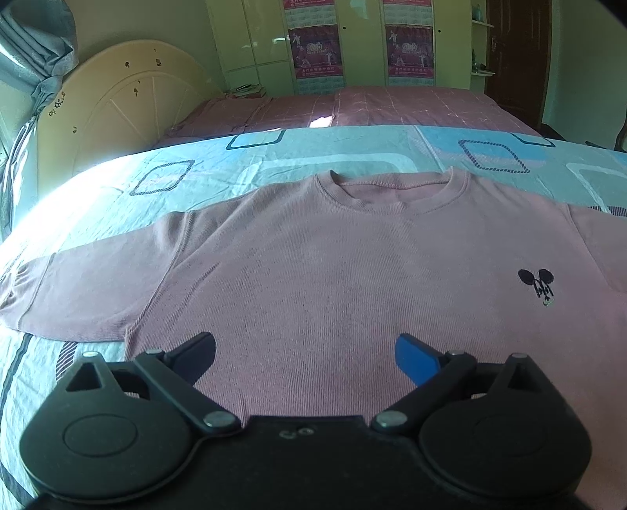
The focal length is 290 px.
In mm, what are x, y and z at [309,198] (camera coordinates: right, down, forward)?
(3, -81, 340)

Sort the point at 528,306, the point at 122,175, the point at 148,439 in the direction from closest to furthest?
1. the point at 148,439
2. the point at 528,306
3. the point at 122,175

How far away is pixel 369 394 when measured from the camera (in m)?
0.181

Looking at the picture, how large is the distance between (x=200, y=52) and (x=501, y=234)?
7.524 feet

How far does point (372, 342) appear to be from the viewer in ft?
0.680

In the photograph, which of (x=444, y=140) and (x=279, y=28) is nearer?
(x=444, y=140)

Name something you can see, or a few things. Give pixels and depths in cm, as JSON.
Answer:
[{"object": "bed", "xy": [117, 188], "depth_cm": 46.5}, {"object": "pink long-sleeved sweater", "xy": [345, 275], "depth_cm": 25.6}]

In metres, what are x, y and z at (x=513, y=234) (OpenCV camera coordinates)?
(0.226, -0.036, 0.260)

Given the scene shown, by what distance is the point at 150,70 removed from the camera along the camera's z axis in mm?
1121

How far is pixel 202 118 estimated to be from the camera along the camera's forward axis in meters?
1.487

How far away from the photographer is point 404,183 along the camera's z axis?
0.339 m

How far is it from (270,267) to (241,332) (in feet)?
0.237

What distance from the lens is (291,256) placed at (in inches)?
11.06

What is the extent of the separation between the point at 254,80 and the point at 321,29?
0.719 metres

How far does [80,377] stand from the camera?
6.9 centimetres

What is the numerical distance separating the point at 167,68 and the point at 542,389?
1.902 m

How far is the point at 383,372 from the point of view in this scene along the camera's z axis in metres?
0.190

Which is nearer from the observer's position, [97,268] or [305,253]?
[305,253]
